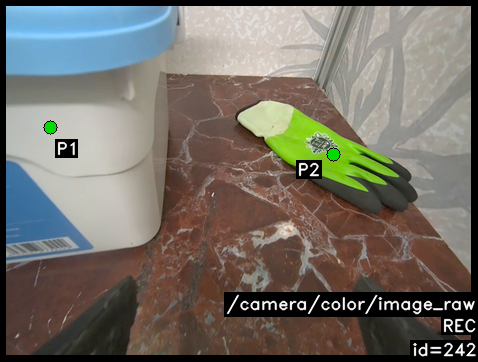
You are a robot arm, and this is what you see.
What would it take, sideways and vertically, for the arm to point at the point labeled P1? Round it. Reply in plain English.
The offset is 3 in to the left and 2 in up.
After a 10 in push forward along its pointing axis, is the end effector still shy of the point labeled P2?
No.
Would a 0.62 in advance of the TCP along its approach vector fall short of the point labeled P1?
Yes.
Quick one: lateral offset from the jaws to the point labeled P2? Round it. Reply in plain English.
My estimate is 5 in to the right.
